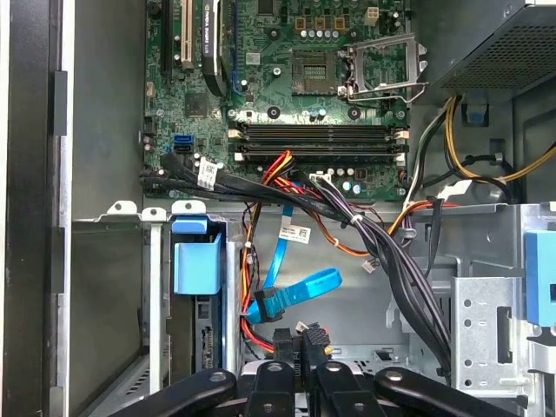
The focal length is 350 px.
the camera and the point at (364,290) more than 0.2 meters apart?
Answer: yes
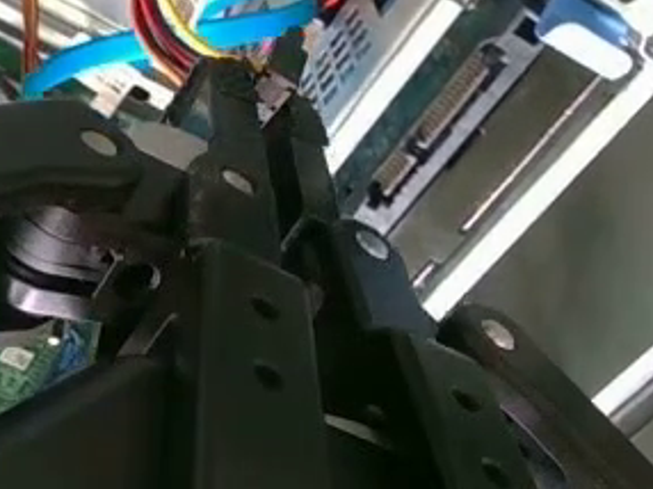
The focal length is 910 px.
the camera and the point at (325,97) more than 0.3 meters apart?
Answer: no
